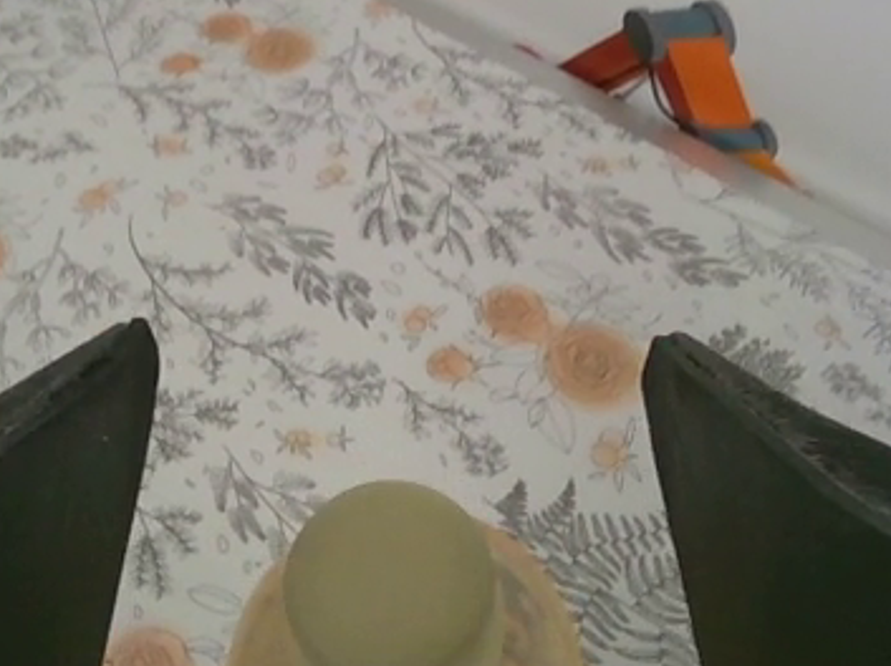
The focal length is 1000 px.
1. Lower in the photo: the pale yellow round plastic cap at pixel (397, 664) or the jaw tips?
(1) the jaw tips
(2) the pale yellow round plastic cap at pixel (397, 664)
2
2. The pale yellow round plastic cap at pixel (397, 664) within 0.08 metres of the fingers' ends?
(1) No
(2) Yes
2
